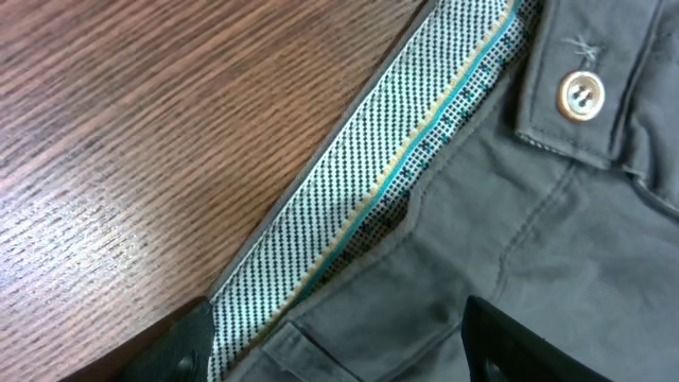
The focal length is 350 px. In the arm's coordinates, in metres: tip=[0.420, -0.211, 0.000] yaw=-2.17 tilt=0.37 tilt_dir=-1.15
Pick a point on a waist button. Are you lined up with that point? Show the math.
Waist button: pixel (578, 94)
Going straight down, the gripper lands at: (331, 299)
Gap right in the image ≈ 0.079 m
Gap up in the image ≈ 0.062 m
Image right, in the arm's axes = (cos(yaw), sin(yaw)) = (cos(-2.17), sin(-2.17)) = (-0.564, -0.826)
Image up, in the arm's axes = (-sin(yaw), cos(yaw)) = (0.826, -0.564)
Move = gap right × image right + gap up × image up = 0.079 × (-0.564, -0.826) + 0.062 × (0.826, -0.564) = (0.007, -0.100) m
Goal = tip + move = (0.420, -0.211) + (0.007, -0.100) = (0.427, -0.311) m
Distance to move = √(0.007² + (-0.100)²) = 0.100 m
Lined up (within 0.02 m)? 0.100 ≥ 0.02, so no
